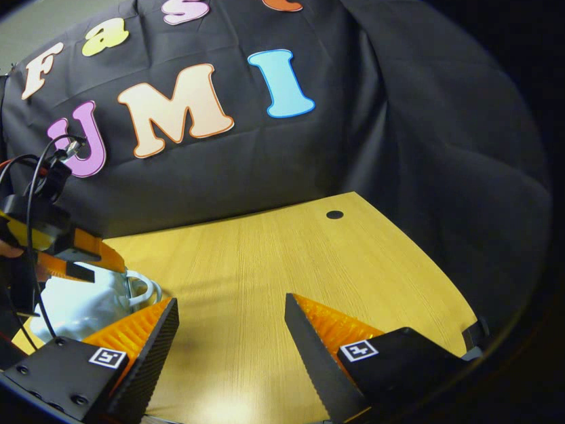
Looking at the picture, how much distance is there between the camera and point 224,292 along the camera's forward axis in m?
0.443

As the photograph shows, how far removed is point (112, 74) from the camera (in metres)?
0.454

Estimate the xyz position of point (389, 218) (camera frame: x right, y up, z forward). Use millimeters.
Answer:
(514, -33, 943)

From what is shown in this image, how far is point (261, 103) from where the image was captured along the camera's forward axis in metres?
0.645

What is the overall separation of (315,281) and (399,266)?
19.4 cm

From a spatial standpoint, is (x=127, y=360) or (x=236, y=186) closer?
(x=127, y=360)

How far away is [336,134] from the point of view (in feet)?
2.424

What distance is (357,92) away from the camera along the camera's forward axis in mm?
691

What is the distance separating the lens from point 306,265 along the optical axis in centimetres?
49.4

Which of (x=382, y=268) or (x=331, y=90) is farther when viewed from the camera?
(x=331, y=90)

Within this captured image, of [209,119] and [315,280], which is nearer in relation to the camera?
[315,280]

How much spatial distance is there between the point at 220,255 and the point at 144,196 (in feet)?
1.320

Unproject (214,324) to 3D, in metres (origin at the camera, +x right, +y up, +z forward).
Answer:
(-0.117, -0.249, 0.355)

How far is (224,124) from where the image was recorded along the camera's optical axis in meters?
0.644

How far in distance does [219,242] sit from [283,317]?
368mm

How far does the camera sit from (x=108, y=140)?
546 millimetres

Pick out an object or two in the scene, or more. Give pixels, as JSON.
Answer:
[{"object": "suitcase", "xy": [85, 301]}]

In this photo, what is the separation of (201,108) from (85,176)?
537 mm
